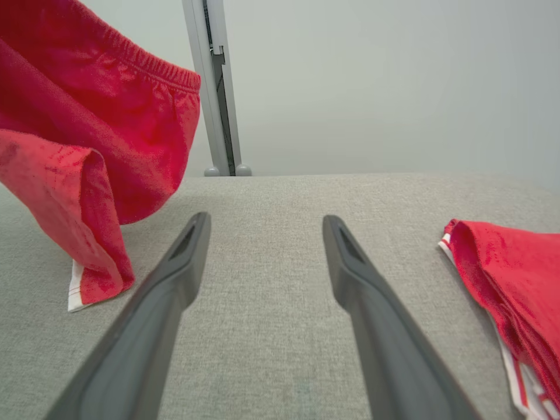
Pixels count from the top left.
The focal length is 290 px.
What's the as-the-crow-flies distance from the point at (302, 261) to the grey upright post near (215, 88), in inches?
Roughly 19.7 in
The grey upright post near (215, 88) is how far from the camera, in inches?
Roughly 23.7 in
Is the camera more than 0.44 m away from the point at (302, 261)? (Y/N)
N
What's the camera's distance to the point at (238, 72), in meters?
Roughly 0.575 m
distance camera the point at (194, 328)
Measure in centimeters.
Roughly 18.5 cm
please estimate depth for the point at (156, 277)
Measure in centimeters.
Roughly 7.6 cm
